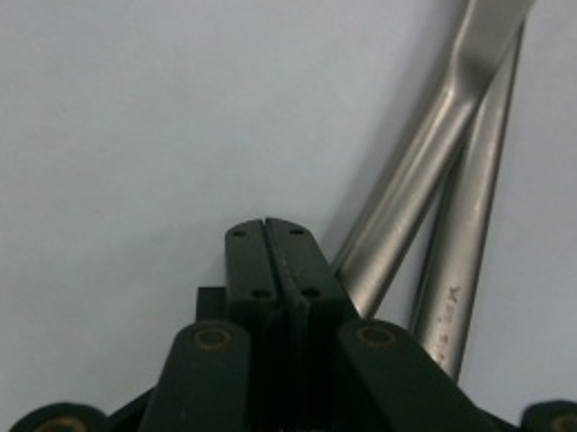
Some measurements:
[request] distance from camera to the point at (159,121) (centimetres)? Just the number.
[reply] 10.2
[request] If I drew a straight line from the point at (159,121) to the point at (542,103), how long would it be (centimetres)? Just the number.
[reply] 8.6
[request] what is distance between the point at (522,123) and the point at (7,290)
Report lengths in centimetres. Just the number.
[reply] 12.1
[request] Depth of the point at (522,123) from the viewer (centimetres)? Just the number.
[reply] 11.7
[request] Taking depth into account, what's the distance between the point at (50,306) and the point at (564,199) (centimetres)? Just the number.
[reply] 11.9
